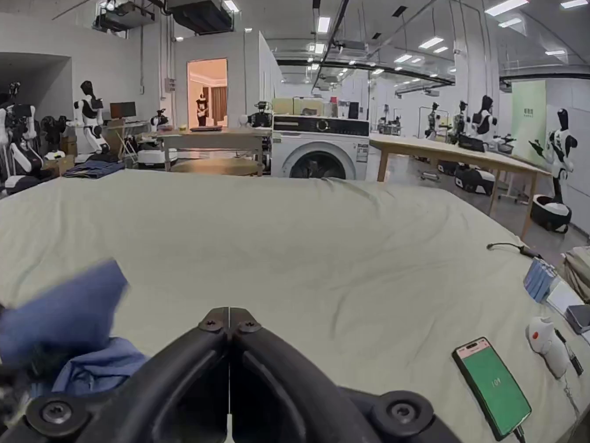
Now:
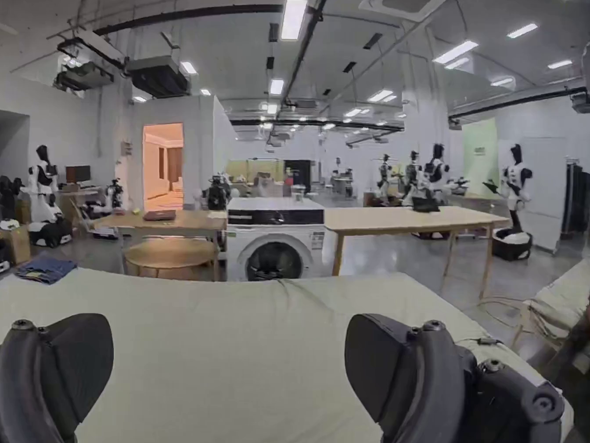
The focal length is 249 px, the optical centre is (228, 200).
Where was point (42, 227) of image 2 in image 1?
[88, 157]
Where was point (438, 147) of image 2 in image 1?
[487, 98]
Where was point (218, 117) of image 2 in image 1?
[263, 52]
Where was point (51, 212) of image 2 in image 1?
[97, 144]
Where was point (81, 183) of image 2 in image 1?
[126, 118]
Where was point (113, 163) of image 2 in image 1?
[157, 98]
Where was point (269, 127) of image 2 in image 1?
[316, 68]
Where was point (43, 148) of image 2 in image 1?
[87, 83]
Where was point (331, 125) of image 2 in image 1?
[380, 71]
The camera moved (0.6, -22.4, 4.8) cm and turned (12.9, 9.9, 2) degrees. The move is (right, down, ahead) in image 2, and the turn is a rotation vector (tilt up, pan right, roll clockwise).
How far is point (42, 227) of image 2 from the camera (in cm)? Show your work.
Same point in image 1: (88, 157)
Lens distortion: too large to triangulate
Depth ~ 302.7 cm
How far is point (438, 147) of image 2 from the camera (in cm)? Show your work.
Same point in image 1: (487, 98)
Lens distortion: too large to triangulate
Depth ~ 310.4 cm
